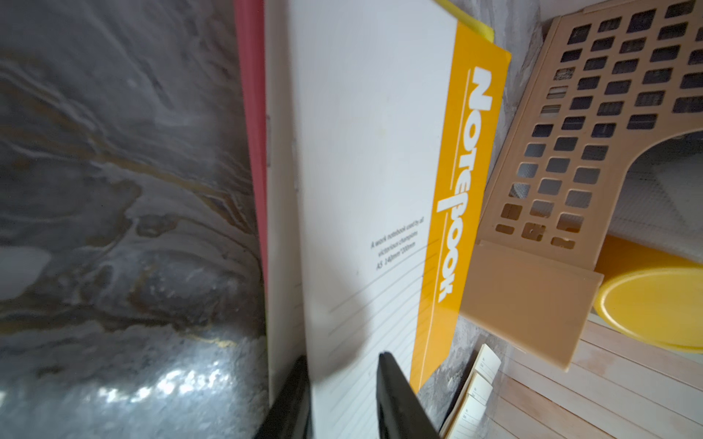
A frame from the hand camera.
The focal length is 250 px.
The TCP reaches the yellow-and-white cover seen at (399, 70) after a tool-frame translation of 0.017 metres right, 0.094 metres up and 0.030 metres forward.
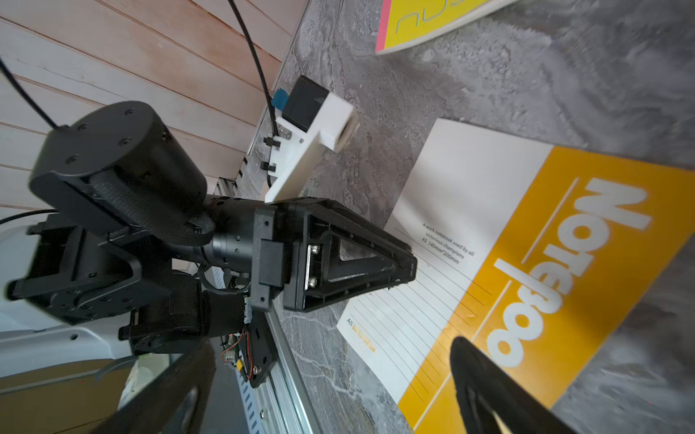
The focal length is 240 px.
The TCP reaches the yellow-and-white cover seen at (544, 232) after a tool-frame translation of 0.124 metres right, 0.015 metres up and 0.062 metres forward.
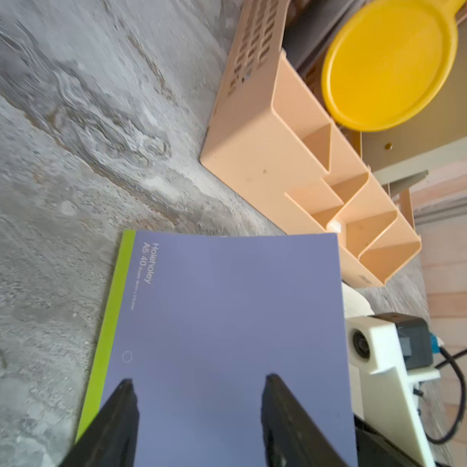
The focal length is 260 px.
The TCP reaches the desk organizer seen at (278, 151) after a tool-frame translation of 0.066 metres right, 0.050 metres up and 0.164 metres forward.
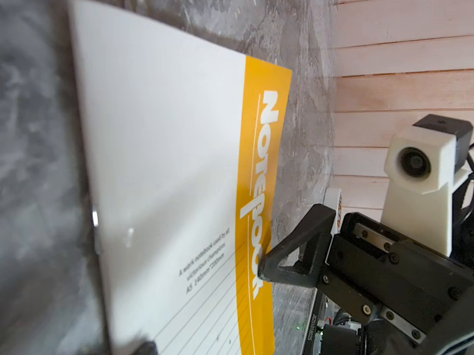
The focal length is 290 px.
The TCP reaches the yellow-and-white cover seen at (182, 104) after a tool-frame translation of 0.032 metres left, 0.065 metres up and 0.042 metres forward.
